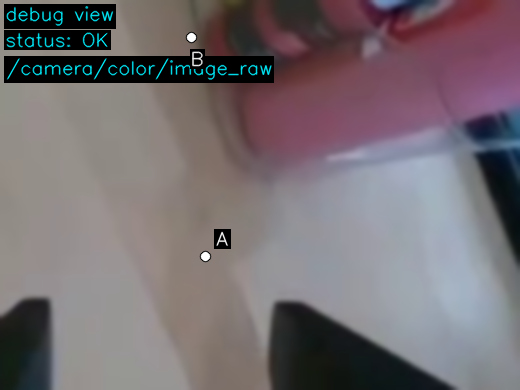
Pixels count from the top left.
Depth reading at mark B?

35.9 centimetres.

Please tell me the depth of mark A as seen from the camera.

33.8 centimetres.

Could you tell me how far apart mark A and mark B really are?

10.1 centimetres.

